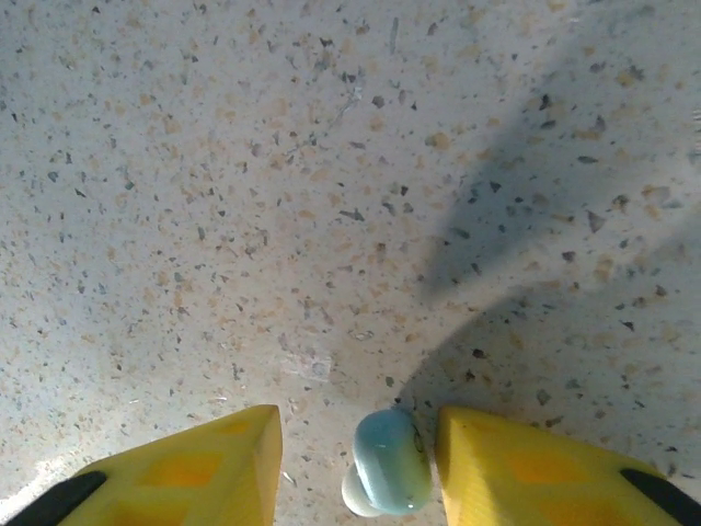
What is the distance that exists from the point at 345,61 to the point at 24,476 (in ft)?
0.692

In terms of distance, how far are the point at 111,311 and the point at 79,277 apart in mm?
15

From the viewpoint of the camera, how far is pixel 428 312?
88mm

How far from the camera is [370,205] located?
8.7 centimetres

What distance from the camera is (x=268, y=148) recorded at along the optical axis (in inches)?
3.69

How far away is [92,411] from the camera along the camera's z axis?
0.147m

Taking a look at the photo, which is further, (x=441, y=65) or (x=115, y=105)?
(x=115, y=105)

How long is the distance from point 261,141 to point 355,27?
0.030m

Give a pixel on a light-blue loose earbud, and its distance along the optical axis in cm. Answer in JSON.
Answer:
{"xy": [389, 467], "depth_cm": 9.0}

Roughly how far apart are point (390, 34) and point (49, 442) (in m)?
0.187

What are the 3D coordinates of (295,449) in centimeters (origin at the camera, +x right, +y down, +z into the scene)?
(-1.5, 4.8, 11.2)

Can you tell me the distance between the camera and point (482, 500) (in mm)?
63

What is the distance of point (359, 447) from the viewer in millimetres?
93

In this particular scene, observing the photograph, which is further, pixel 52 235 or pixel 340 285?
pixel 52 235

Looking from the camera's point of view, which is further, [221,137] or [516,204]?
[221,137]

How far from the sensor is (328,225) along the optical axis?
9.2cm

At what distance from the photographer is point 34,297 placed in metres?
0.145

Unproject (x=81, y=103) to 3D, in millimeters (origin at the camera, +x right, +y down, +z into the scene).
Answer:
(-73, -44, 114)
